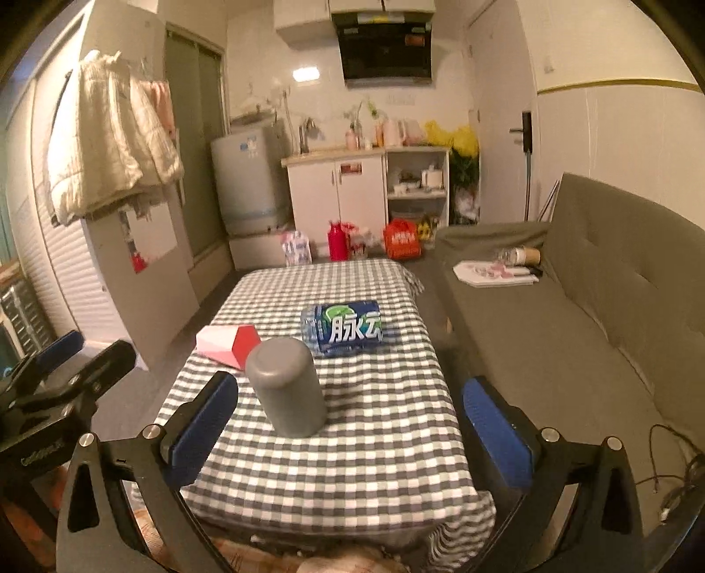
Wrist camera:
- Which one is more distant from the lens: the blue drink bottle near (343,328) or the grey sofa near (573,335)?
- The grey sofa.
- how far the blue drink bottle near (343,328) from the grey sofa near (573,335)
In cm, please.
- 73.7cm.
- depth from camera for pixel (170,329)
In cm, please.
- 129.2cm.
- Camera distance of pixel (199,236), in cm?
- 168.8cm.
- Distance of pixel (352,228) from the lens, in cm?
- 171.2cm.
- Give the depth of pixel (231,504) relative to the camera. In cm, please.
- 19.4cm.
